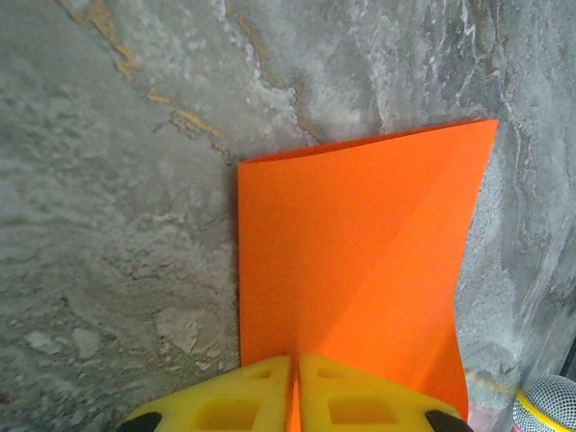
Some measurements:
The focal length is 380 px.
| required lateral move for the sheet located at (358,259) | Right. |
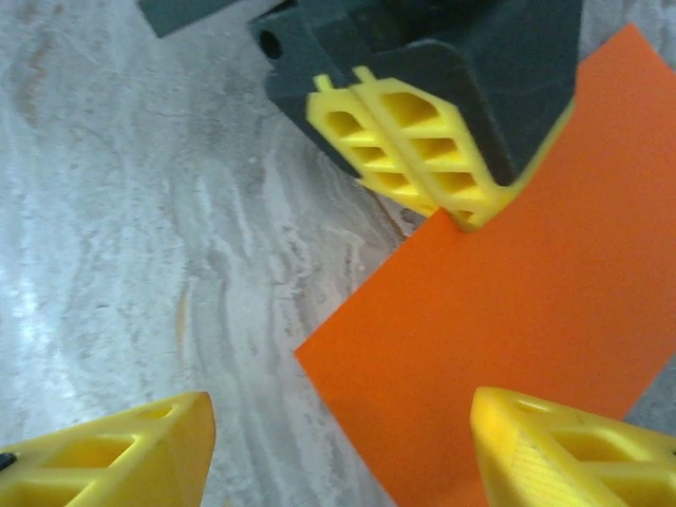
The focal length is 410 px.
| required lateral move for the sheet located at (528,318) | Right. |
